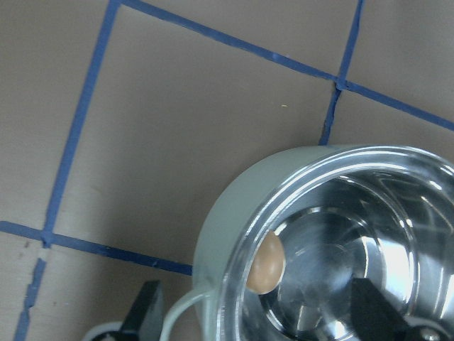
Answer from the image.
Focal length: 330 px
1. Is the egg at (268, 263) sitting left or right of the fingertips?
Horizontally, the egg at (268, 263) is offset from the gripper to the right.
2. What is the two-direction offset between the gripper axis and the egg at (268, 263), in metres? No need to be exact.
Aligning the claw with the egg at (268, 263) in the tool frame takes 0.02 metres right and 0.03 metres down.
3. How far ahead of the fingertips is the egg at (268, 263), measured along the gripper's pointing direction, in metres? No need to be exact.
The gripper's remaining advance to be level with the egg at (268, 263) is 0.10 metres.
